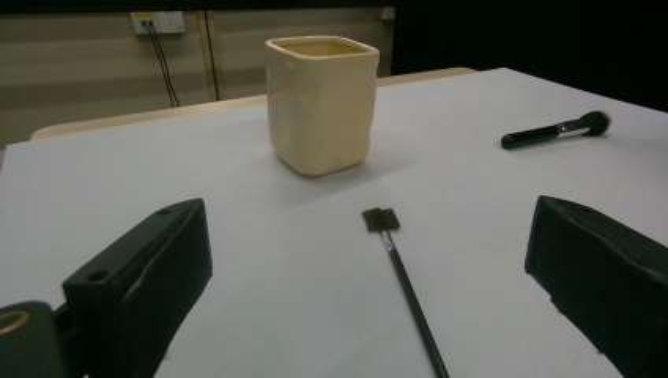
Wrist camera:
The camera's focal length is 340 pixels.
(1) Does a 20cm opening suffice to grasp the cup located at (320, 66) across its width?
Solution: Yes
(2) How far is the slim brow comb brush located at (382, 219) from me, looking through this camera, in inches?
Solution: 10.7in
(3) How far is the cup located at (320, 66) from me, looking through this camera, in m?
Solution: 0.257m
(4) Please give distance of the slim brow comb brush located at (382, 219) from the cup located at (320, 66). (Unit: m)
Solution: 0.126m
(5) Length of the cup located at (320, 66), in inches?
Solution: 5.3in
